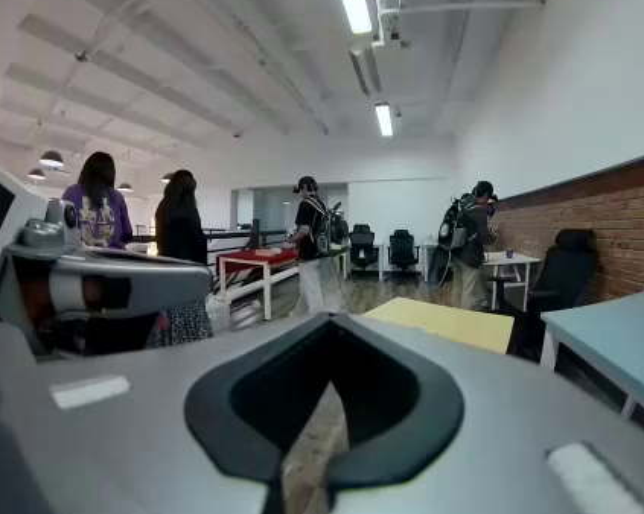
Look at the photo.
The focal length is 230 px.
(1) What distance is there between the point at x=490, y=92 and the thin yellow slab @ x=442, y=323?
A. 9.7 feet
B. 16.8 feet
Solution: A
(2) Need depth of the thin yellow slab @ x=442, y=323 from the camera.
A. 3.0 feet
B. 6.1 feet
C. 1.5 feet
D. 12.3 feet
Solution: A
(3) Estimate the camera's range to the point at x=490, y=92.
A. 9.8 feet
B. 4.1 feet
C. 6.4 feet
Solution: C
